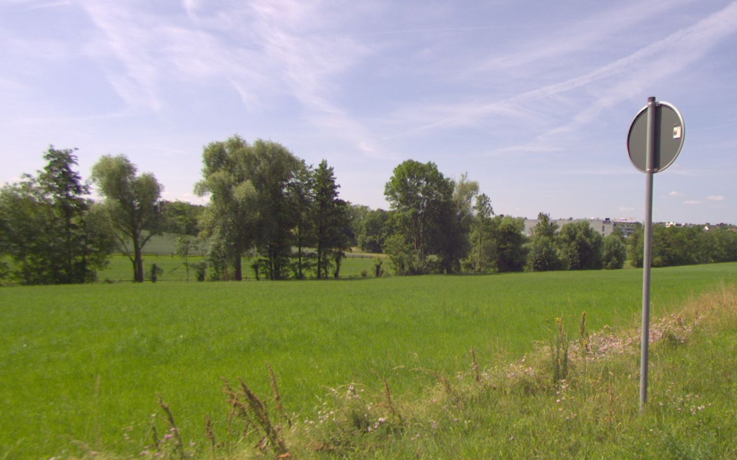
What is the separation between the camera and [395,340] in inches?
503

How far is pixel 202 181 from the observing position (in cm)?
7472

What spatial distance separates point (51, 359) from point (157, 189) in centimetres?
6145

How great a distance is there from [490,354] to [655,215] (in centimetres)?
677

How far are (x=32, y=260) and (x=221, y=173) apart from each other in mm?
22967

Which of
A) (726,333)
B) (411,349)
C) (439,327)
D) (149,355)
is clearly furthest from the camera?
(439,327)

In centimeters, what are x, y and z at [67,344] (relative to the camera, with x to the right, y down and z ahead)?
(-669, 249, 1298)

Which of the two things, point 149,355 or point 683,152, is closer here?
point 683,152

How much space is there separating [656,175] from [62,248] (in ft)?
232

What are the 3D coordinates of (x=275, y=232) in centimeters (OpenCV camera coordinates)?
(-1272, 39, 7859)

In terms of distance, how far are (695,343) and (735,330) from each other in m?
1.66

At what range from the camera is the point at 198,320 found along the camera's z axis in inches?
722

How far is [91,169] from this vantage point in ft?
233

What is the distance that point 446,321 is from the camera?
54.3ft

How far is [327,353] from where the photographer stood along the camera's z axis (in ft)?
36.3

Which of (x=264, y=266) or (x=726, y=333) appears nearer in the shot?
(x=726, y=333)

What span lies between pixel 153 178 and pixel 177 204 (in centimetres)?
516

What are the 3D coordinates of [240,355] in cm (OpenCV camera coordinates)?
(-242, 233, 1077)

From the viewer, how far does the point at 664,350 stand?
7.21 metres

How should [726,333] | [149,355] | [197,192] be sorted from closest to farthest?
[726,333]
[149,355]
[197,192]

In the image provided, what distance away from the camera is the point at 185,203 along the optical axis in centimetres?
7645

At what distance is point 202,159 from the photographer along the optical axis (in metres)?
77.8

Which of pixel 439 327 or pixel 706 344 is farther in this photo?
pixel 439 327
